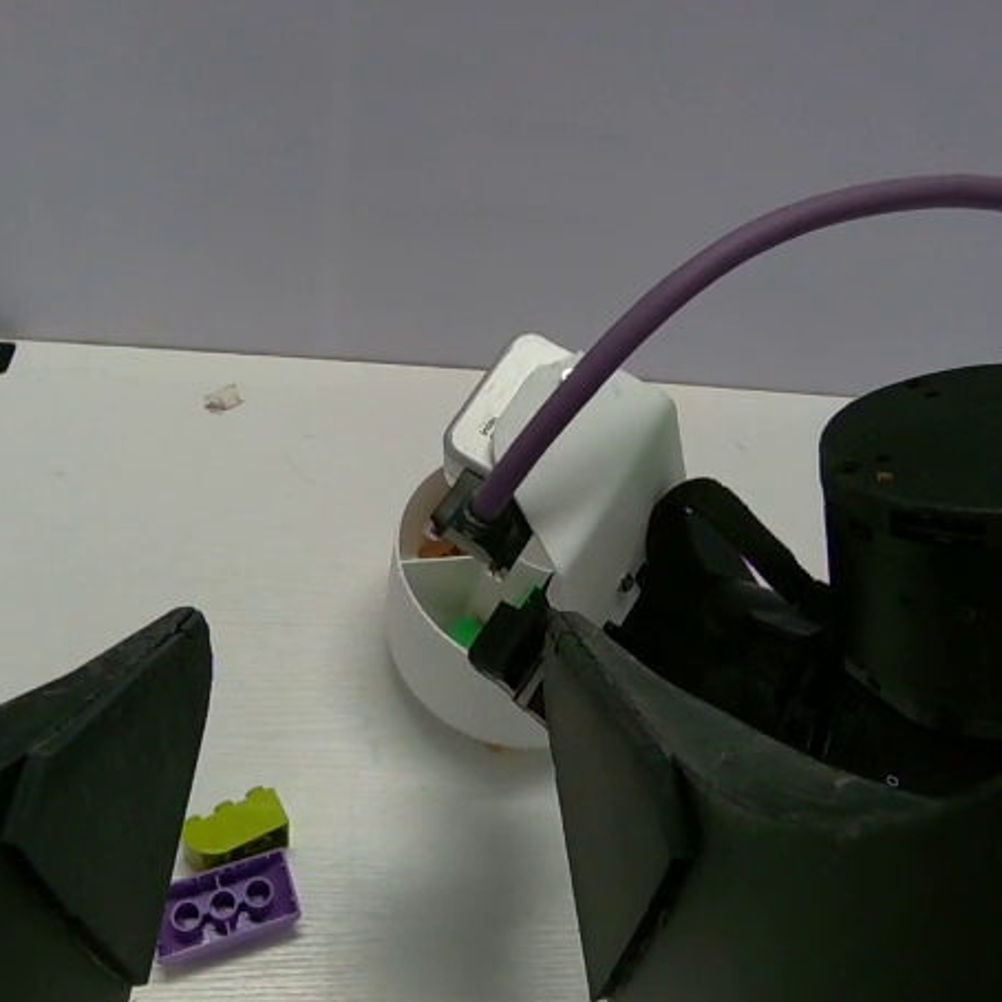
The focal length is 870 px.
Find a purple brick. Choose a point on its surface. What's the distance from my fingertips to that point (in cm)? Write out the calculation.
Where the fingertips would meet: pixel (373, 629), depth: about 14.9 cm
Purple brick: pixel (228, 908), depth: about 38.9 cm
Ahead = object depth - fingertip depth = 38.9 - 14.9 = 24.0 cm
Right of the fingertips: about -7.4 cm
Down from the fingertips: about 15.3 cm
Total distance = sqrt(ahead^2 + right^2 + down^2) = sqrt(24.0^2 + (-7.4)^2 + 15.3^2) = 29.4 cm
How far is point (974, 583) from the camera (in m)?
0.154
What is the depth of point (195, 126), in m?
0.517
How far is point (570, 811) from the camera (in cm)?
12.3
